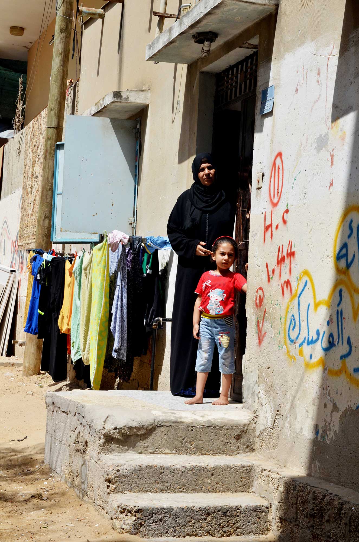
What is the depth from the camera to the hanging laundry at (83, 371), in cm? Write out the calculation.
Opposite edges: (80, 358), (90, 388)
Actual size across the view ≈ 36.4 cm
Size in pixels = √((90 − 80)² + (388 − 358)²) = 32 px
Focal length ≈ 660 px
Distance from the camera = focal length × actual size / size in pixels = 660 × 36.4 / 32 = 750.8 cm
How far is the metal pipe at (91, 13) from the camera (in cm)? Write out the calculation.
Opposite edges: (78, 11), (104, 14)
Actual size across the view ≈ 36.8 cm
Size in pixels = √((104 − 78)² + (14 − 11)²) = 26 px
Distance from the camera = focal length × actual size / size in pixels = 660 × 36.8 / 26 = 934.2 cm
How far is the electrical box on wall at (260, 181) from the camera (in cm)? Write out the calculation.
Opposite edges: (260, 172), (258, 189)
Actual size across the view ≈ 12.1 cm
Size in pixels = √((260 − 258)² + (189 − 172)²) = 17 px
Distance from the camera = focal length × actual size / size in pixels = 660 × 12.1 / 17 = 469.8 cm
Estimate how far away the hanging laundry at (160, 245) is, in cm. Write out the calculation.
Opposite edges: (144, 246), (169, 242)
Actual size across the view ≈ 24.8 cm
Size in pixels = √((169 − 144)² + (246 − 242)²) = 25 px
Distance from the camera = focal length × actual size / size in pixels = 660 × 24.8 / 25 = 654.7 cm
